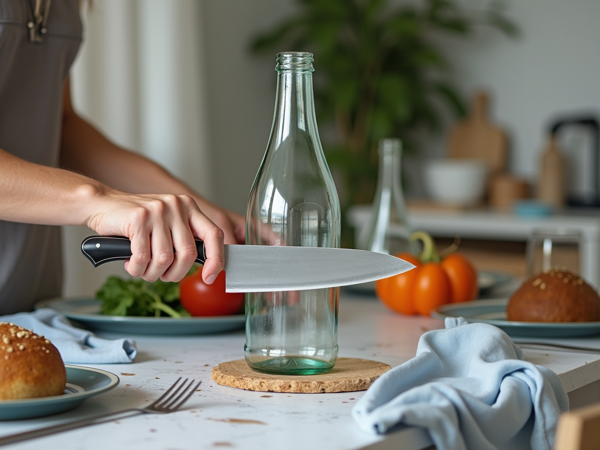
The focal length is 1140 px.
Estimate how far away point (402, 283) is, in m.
1.45
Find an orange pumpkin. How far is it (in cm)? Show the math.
Pixel: (429, 280)
Opposite edges: (377, 294), (474, 270)
Span in the image = sqrt((474 - 377)**2 + (294 - 270)**2) = 100 px
Actual span ~ 13.0 cm
Depth = focal length * actual span / span in the image = 1140 * 13.0 / 100 = 148.2 cm
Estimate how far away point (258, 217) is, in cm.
109.2
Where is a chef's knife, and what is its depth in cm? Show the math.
Pixel: (273, 265)
Opposite edges: (81, 250), (412, 267)
Span in the image = sqrt((412 - 81)**2 + (267 - 250)**2) = 331 px
Actual span ~ 30.8 cm
Depth = focal length * actual span / span in the image = 1140 * 30.8 / 331 = 106.1 cm
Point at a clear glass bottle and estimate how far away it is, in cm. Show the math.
Pixel: (292, 222)
Opposite edges: (290, 374), (295, 52)
Span in the image = sqrt((295 - 290)**2 + (374 - 52)**2) = 322 px
Actual span ~ 30.9 cm
Depth = focal length * actual span / span in the image = 1140 * 30.9 / 322 = 109.4 cm
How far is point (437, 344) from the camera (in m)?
1.10
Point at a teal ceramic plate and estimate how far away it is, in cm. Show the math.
Pixel: (138, 323)
Opposite edges: (35, 307), (242, 327)
Span in the image = sqrt((242 - 35)**2 + (327 - 307)**2) = 208 px
Actual span ~ 23.8 cm
Depth = focal length * actual span / span in the image = 1140 * 23.8 / 208 = 130.4 cm
